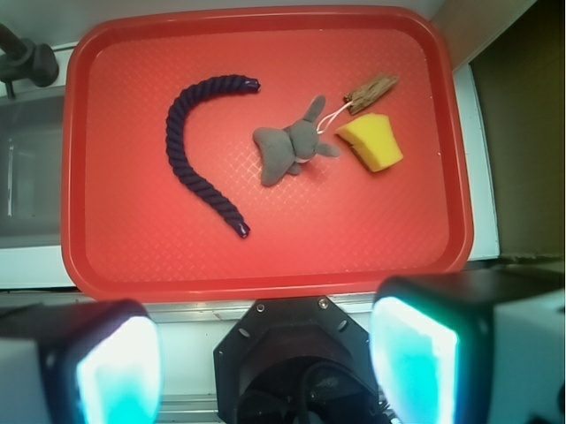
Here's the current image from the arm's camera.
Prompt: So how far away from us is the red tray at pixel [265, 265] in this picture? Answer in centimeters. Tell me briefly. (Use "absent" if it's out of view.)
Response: 29.2 cm from the camera.

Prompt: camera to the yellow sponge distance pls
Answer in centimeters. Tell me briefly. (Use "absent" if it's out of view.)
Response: Roughly 28.1 cm.

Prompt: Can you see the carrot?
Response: No.

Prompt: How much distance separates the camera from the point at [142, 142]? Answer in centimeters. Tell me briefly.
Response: The depth is 30.4 cm.

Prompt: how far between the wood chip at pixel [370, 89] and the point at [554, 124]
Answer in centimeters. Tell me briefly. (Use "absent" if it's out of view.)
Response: 17.0 cm

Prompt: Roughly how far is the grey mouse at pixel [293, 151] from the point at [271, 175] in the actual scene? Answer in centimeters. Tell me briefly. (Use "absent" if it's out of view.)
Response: 3.1 cm or so.

